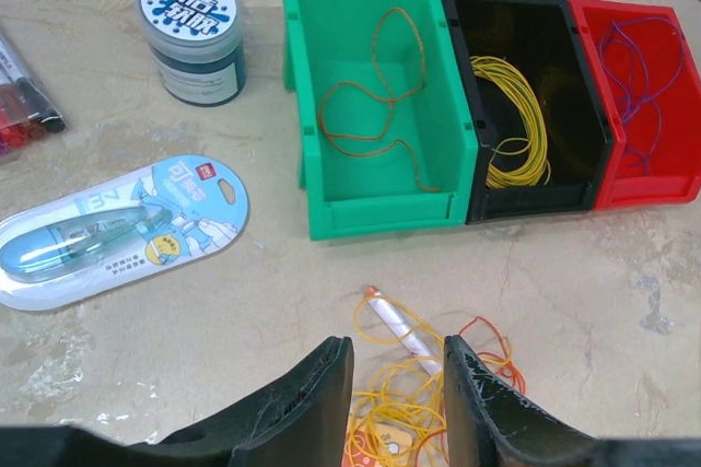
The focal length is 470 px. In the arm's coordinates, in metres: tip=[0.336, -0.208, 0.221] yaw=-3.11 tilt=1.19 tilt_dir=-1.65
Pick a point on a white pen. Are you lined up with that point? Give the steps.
White pen: at (381, 305)
Spot straight below the gripper: (330, 395)
Gap right in the image ≈ 0.032 m
Gap up in the image ≈ 0.067 m
Image right, in the arm's axes = (cos(yaw), sin(yaw)) = (cos(-3.11), sin(-3.11)) = (-1.000, -0.032)
Image up, in the arm's axes = (-sin(yaw), cos(yaw)) = (0.032, -1.000)
Move = gap right × image right + gap up × image up = 0.032 × (-1.000, -0.032) + 0.067 × (0.032, -1.000) = (-0.030, -0.068) m
Target = tip + move = (0.336, -0.208) + (-0.030, -0.068) = (0.306, -0.276) m
Distance to move = √((-0.030)² + (-0.068)²) = 0.074 m
Lined up (within 0.02 m)? 0.074 ≥ 0.02, so no
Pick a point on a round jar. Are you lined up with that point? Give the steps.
Round jar: at (194, 27)
Spot straight below the gripper: (330, 395)
Gap right in the image ≈ -0.114 m
Gap up in the image ≈ 0.226 m
Image right, in the arm's axes = (cos(yaw), sin(yaw)) = (cos(-3.11), sin(-3.11)) = (-1.000, -0.032)
Image up, in the arm's axes = (-sin(yaw), cos(yaw)) = (0.032, -1.000)
Move = gap right × image right + gap up × image up = -0.114 × (-1.000, -0.032) + 0.226 × (0.032, -1.000) = (0.121, -0.222) m
Target = tip + move = (0.336, -0.208) + (0.121, -0.222) = (0.457, -0.430) m
Distance to move = √(0.121² + (-0.222)²) = 0.253 m
Lined up (within 0.02 m)? 0.253 ≥ 0.02, so no
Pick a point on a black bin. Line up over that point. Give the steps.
Black bin: at (522, 32)
Spot straight below the gripper: (330, 395)
Gap right in the image ≈ 0.141 m
Gap up in the image ≈ 0.317 m
Image right, in the arm's axes = (cos(yaw), sin(yaw)) = (cos(-3.11), sin(-3.11)) = (-1.000, -0.032)
Image up, in the arm's axes = (-sin(yaw), cos(yaw)) = (0.032, -1.000)
Move = gap right × image right + gap up × image up = 0.141 × (-1.000, -0.032) + 0.317 × (0.032, -1.000) = (-0.131, -0.322) m
Target = tip + move = (0.336, -0.208) + (-0.131, -0.322) = (0.205, -0.530) m
Distance to move = √((-0.131)² + (-0.322)²) = 0.348 m
Already lined up (within 0.02 m)? 0.348 ≥ 0.02, so no
